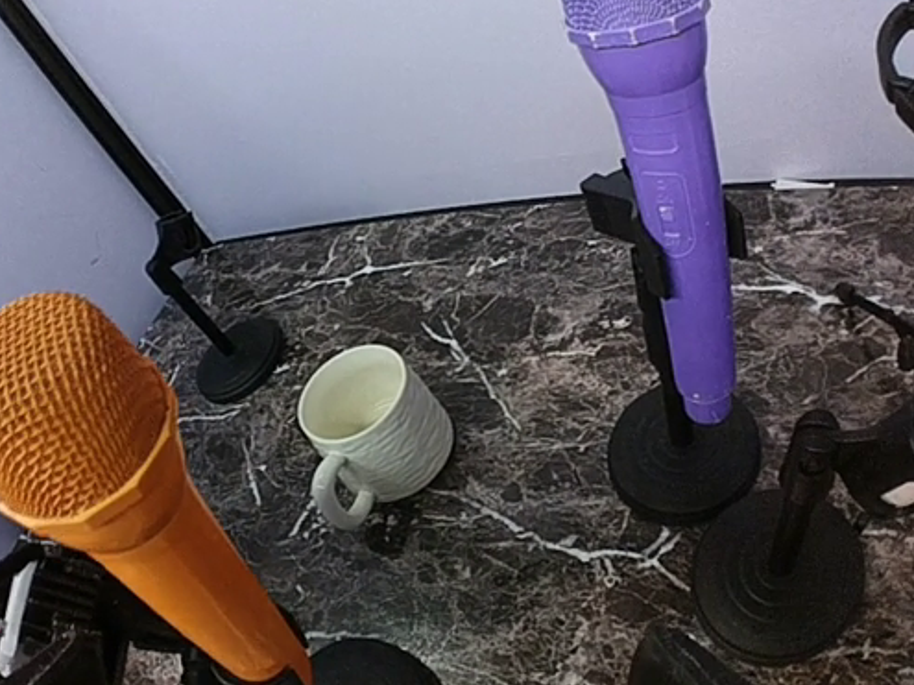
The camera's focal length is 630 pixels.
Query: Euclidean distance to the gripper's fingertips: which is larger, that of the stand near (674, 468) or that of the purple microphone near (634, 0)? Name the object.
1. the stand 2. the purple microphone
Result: 1.
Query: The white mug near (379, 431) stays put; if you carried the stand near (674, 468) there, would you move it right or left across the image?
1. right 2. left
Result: 2.
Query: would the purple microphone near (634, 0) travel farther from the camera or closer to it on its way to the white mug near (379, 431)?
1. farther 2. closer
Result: 1.
